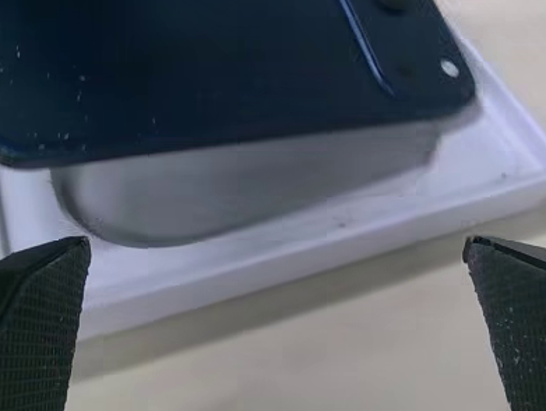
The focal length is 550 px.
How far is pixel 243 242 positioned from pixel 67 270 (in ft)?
0.281

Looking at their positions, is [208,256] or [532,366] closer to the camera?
[532,366]

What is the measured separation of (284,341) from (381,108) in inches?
2.93

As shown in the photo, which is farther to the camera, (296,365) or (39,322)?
(296,365)

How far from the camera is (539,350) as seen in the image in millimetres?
82

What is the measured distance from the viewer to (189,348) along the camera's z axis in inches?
5.85

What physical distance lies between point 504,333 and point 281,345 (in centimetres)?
7.4

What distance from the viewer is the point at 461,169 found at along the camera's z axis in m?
0.202

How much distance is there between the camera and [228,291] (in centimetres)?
15.8

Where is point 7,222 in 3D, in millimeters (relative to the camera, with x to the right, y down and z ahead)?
(-78, 5, 156)

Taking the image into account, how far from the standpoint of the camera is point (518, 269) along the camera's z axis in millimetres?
90

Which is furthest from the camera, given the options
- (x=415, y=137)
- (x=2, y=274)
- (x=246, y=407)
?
(x=415, y=137)

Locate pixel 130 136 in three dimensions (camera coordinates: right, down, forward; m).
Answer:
(-0.034, -0.017, 0.131)

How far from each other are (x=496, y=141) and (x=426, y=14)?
0.055 m

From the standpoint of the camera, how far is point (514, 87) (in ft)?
0.774

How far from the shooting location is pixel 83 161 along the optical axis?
0.128 metres

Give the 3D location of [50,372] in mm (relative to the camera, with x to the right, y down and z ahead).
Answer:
(-33, 25, 78)

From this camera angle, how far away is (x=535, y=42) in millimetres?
257

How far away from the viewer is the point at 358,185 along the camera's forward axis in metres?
0.190

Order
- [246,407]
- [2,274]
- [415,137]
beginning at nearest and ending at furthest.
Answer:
1. [2,274]
2. [246,407]
3. [415,137]

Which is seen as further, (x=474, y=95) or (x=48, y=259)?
(x=474, y=95)

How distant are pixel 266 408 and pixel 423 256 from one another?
71mm

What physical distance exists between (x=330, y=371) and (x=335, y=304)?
0.021 metres
